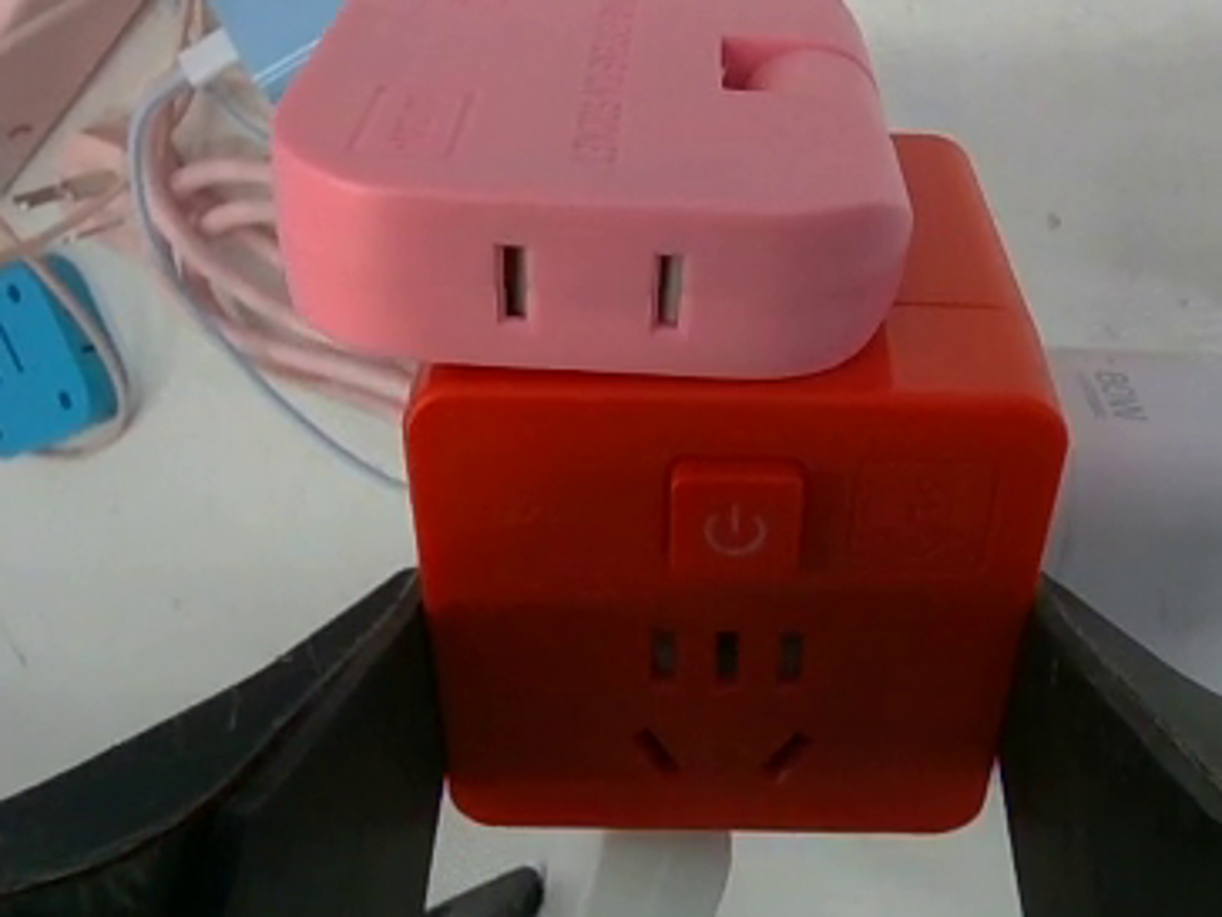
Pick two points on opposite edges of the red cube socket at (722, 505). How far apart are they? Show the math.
True size: about 5.9 cm
Edges: (417, 539), (1061, 468)
Size in the image = sqrt((1061 - 417)^2 + (539 - 468)^2) = 648 px
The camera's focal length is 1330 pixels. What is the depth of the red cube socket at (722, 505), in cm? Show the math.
Distance = focal length * true size / size in the image = 1330 * 5.9 / 648 = 12.1 cm
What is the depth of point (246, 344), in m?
0.356
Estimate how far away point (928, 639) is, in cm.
12.9
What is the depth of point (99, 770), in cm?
9.0
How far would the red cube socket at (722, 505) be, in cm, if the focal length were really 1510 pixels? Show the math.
Distance = focal length * true size / size in the image = 1510 * 5.9 / 648 = 13.7 cm
